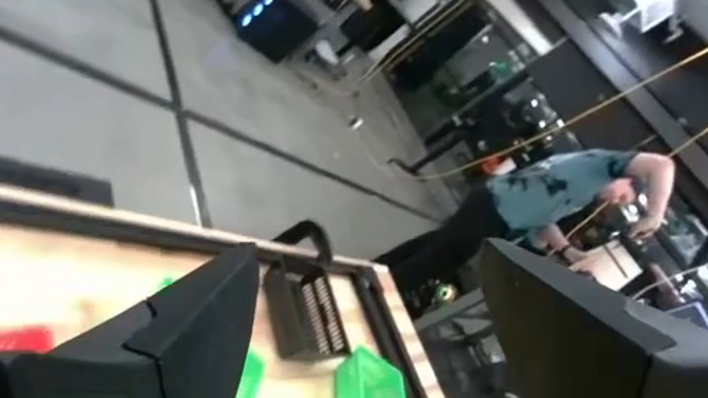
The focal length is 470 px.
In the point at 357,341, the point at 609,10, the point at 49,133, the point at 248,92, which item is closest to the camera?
the point at 357,341

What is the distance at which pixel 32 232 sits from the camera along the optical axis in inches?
17.30

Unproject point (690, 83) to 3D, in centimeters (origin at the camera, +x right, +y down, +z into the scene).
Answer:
(291.0, -100.7, 414.4)

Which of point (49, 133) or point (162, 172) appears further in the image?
point (162, 172)

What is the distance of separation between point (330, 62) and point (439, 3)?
121.5 cm

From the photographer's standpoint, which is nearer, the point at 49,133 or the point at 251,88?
the point at 49,133

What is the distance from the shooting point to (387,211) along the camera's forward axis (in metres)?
3.95

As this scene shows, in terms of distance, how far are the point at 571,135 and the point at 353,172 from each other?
2.15 metres

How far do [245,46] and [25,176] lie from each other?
2.99 meters

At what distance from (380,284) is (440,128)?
434.7cm

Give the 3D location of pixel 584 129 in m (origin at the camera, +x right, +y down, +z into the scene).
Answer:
(2.117, -0.647, 4.388)

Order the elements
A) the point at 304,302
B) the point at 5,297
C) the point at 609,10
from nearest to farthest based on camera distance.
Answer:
1. the point at 5,297
2. the point at 304,302
3. the point at 609,10

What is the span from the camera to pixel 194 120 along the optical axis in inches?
94.12

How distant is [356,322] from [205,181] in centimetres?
153.6

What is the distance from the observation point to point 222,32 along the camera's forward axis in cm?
331.9

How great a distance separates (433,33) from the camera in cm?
496.6

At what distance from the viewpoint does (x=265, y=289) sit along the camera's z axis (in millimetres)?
683

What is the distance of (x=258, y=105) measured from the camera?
309.4cm

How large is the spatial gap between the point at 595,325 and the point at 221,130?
2.63 metres

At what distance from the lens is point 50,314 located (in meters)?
0.41

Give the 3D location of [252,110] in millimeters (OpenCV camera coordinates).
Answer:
(-667, -579, 2992)

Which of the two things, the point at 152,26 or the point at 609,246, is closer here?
the point at 609,246

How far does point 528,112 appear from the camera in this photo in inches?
179.37
